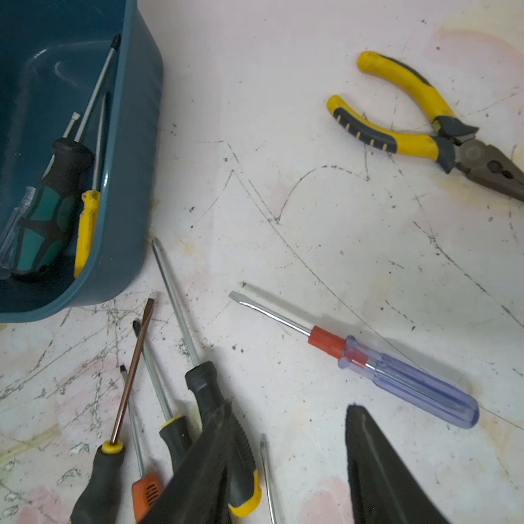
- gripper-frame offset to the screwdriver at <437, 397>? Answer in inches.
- Right: 3.4 inches, down: 2.2 inches and forward: 2.2 inches.
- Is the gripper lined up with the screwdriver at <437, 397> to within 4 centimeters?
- Nope.
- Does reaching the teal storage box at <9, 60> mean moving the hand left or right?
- Left.
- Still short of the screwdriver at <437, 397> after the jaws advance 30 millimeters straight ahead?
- Yep.
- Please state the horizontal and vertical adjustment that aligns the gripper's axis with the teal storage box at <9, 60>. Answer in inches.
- Left: 9.9 inches and up: 4.6 inches.
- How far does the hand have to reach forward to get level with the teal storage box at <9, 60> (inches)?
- Approx. 9.6 inches.
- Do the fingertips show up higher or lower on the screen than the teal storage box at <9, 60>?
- Lower.
